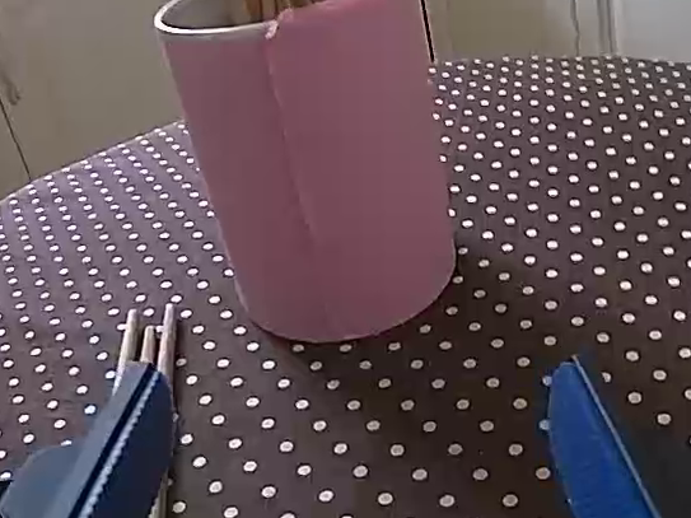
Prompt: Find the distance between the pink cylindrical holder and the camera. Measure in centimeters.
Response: 23.7 cm.

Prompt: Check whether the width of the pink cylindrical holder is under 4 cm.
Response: Nope.

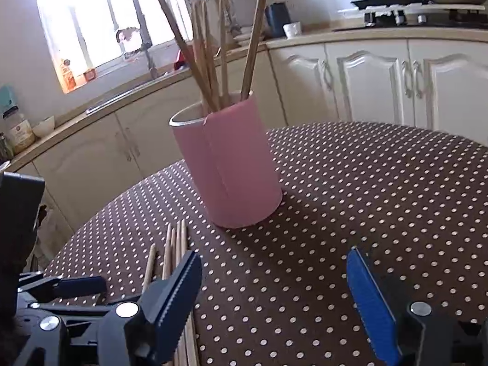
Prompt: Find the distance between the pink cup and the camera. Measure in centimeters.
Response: 24.6 cm.

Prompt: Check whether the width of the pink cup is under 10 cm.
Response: Yep.

